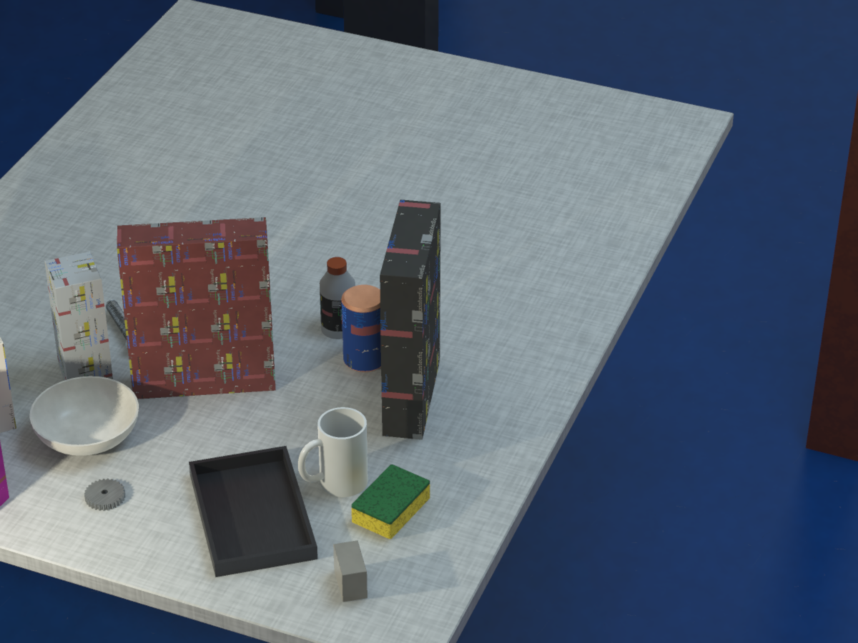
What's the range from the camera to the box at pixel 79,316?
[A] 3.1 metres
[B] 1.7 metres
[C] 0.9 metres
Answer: [A] 3.1 metres
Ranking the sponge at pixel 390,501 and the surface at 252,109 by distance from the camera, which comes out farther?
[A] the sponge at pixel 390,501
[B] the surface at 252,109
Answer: [B] the surface at 252,109
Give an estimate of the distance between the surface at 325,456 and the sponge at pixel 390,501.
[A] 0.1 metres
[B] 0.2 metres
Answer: [A] 0.1 metres
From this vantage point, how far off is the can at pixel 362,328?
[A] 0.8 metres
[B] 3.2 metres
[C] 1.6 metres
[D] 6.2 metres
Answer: [B] 3.2 metres
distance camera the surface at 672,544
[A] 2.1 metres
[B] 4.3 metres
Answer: [B] 4.3 metres
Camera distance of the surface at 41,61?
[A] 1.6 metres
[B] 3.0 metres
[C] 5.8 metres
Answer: [C] 5.8 metres
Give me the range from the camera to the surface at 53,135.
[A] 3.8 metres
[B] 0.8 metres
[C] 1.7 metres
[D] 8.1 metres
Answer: [A] 3.8 metres
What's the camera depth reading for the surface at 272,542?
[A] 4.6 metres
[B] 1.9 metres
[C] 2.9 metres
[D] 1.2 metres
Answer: [C] 2.9 metres
